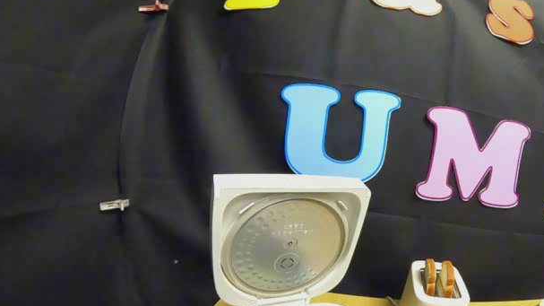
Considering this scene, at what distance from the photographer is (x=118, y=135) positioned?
0.844m

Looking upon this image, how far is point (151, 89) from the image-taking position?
2.865 feet

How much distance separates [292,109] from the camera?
790 mm

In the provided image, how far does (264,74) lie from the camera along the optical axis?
0.805 m

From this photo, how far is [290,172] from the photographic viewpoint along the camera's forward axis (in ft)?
2.605

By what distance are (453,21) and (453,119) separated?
0.377m

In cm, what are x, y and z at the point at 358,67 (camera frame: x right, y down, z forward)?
(23.0, -28.0, 75.5)

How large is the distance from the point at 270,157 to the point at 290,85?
0.236 m

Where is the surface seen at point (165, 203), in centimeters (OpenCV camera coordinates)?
(-34.6, 16.8, 86.2)

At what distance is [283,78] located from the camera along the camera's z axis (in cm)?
79.5

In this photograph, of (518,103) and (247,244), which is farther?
(518,103)

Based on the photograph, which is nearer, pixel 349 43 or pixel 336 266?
pixel 336 266

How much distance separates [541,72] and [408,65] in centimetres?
50.0

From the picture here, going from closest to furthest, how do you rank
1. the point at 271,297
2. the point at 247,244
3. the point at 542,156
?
the point at 247,244 < the point at 271,297 < the point at 542,156

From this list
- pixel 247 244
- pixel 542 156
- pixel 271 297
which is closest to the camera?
pixel 247 244

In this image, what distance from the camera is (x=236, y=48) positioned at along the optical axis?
0.823 m

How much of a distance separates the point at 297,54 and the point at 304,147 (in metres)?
0.309

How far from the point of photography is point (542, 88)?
60.3 cm

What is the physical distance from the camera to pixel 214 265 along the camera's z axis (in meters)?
0.366

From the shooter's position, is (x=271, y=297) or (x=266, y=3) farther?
(x=266, y=3)

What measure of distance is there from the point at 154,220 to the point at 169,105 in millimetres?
413

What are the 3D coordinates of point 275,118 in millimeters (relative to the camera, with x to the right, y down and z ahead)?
(8, -112, 802)

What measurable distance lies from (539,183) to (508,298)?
0.486 meters
